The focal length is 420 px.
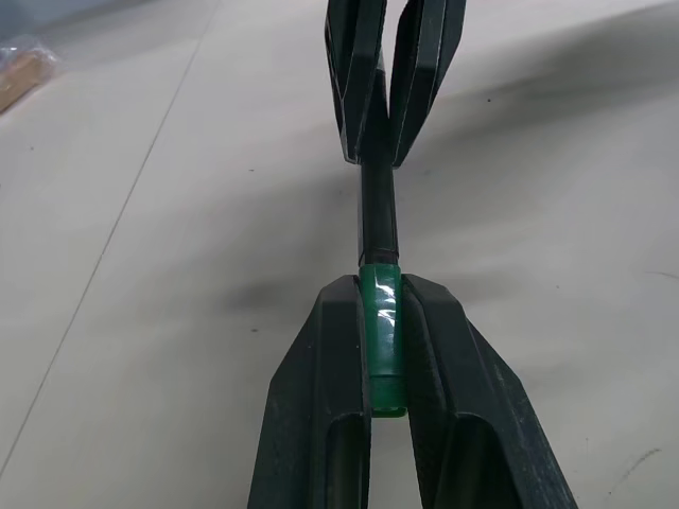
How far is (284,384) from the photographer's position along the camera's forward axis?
67 mm

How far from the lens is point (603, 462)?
0.13 m

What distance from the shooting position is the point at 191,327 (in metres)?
0.21

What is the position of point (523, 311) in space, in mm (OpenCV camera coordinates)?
(73, 22, 166)

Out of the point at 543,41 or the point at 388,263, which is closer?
the point at 388,263

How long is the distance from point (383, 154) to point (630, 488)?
0.12m

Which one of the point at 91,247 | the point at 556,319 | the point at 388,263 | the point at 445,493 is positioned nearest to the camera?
the point at 445,493

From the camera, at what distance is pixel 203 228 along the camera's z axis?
0.25 metres

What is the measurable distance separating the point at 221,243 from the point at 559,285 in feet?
0.56

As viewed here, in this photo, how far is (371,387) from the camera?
8.2 centimetres

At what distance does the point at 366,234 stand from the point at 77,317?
0.675 feet

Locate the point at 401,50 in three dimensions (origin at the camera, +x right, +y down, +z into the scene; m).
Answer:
(0.018, -0.058, 0.118)

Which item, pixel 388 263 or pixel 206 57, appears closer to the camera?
pixel 388 263

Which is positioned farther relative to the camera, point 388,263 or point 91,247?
point 91,247

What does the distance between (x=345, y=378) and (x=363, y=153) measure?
7.1cm

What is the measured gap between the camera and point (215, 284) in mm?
219

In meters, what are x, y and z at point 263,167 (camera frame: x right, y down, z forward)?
(-0.049, -0.058, 0.274)

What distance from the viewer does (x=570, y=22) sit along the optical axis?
0.29 m

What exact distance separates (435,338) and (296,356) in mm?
24

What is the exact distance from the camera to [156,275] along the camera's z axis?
0.24 meters

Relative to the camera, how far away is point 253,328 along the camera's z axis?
7.63 inches

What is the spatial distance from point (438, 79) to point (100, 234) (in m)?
0.25

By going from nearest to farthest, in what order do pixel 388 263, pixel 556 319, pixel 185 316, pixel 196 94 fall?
1. pixel 388 263
2. pixel 556 319
3. pixel 185 316
4. pixel 196 94
